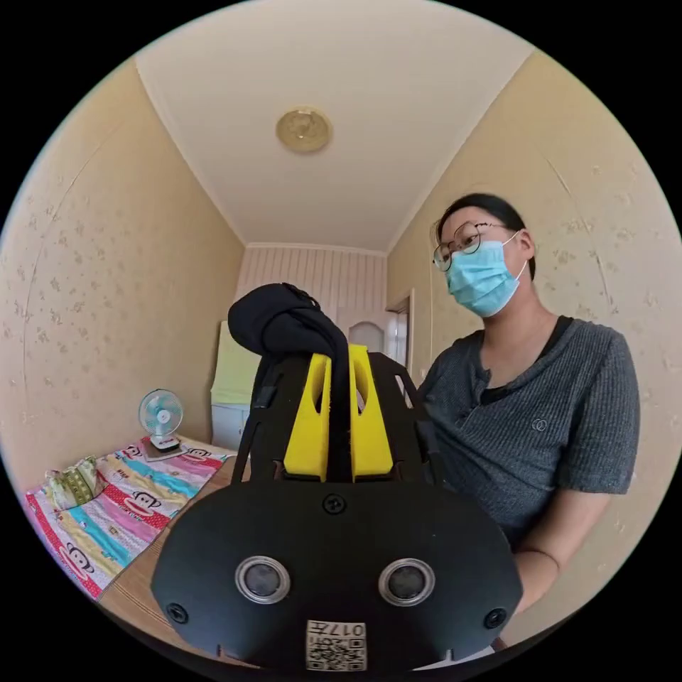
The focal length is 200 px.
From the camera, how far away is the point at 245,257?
8.804 ft

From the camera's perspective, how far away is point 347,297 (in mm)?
2841

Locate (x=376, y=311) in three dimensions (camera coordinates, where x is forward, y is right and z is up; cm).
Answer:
(289.3, 47.3, 54.4)

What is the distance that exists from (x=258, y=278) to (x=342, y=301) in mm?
1288

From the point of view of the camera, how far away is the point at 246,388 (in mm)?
2286

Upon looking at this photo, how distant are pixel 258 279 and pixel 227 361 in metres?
1.259

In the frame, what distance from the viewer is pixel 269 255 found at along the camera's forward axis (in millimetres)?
2732

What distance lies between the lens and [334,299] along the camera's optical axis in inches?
110.68

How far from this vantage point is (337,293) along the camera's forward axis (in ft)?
9.265

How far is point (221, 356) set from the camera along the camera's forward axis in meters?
2.276

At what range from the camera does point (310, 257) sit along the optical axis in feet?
9.226

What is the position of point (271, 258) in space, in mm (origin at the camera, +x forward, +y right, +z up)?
(2731, -1100, 1360)

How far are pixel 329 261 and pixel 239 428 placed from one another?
8.636 ft

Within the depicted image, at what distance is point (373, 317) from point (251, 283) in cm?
185.6

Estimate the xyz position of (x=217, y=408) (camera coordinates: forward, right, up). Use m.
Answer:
(2.168, -1.600, -0.750)

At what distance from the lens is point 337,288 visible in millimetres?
2829

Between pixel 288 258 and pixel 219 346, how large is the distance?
1.597 metres
